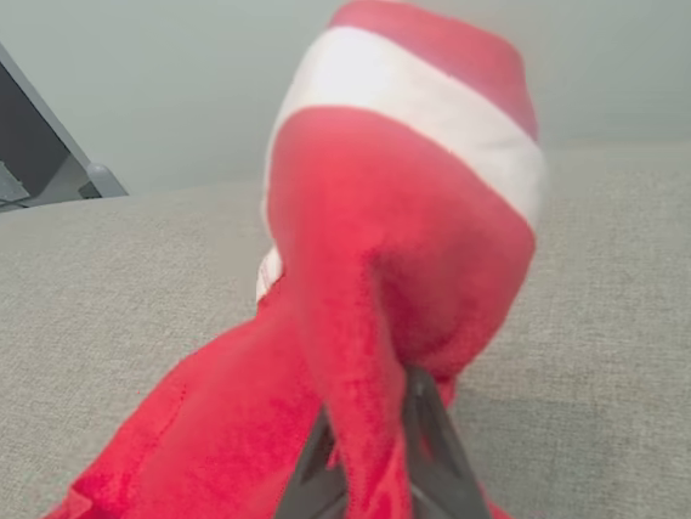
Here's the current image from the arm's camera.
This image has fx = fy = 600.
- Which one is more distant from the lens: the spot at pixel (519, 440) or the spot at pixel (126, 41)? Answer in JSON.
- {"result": "spot at pixel (126, 41)"}
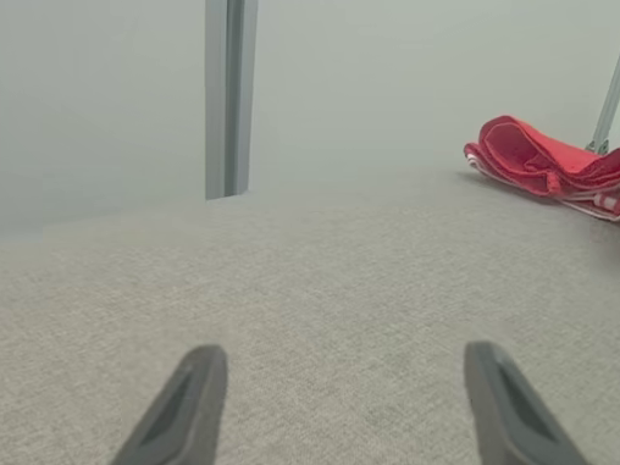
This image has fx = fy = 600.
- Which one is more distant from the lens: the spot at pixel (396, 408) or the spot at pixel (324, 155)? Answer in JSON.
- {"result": "spot at pixel (324, 155)"}
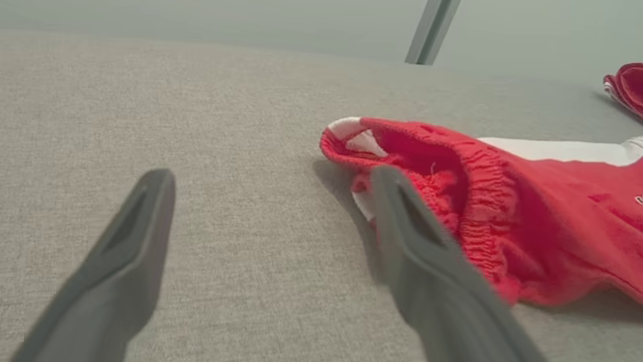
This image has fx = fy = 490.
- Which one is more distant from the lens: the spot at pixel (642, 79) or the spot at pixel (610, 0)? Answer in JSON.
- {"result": "spot at pixel (610, 0)"}
